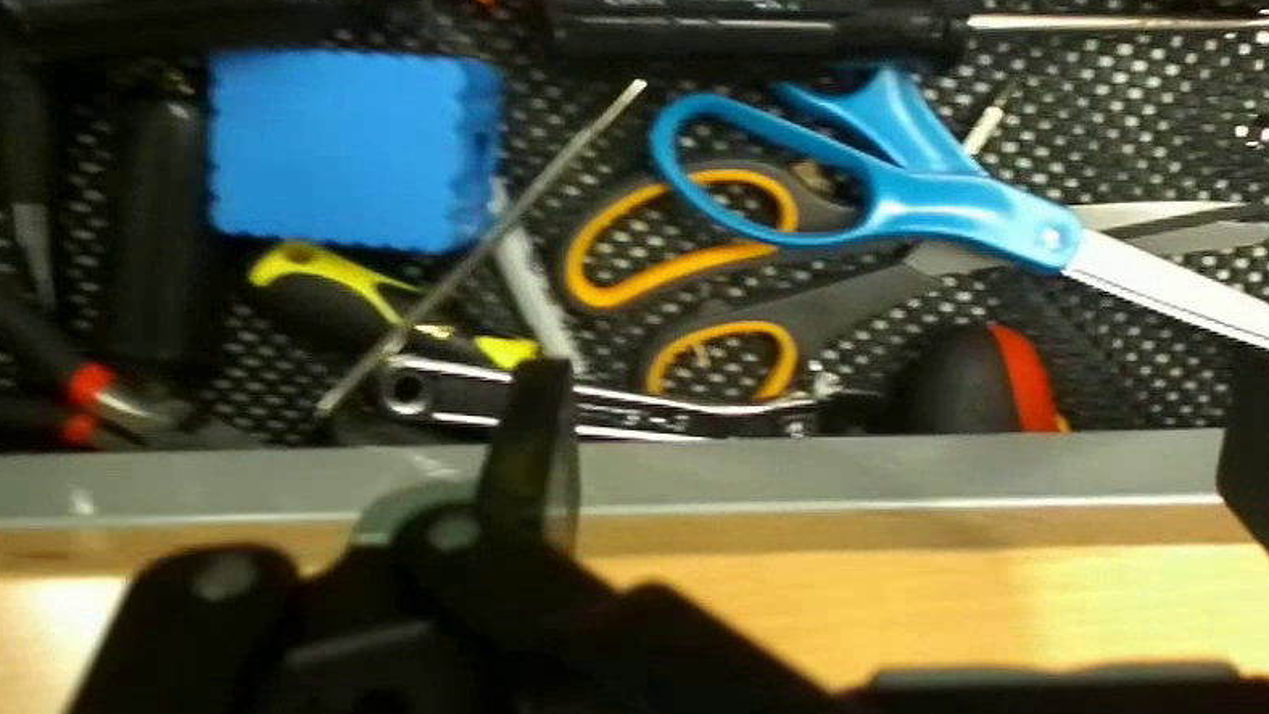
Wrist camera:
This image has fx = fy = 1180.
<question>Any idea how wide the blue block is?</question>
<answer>49 millimeters</answer>
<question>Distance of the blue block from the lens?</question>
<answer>292 millimeters</answer>
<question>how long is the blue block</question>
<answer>71 millimeters</answer>
